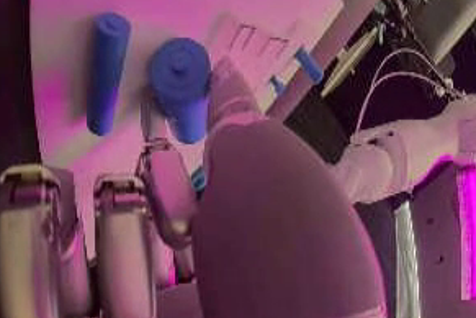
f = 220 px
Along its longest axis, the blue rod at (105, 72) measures 0.05 m.
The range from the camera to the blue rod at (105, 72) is 0.08 m.
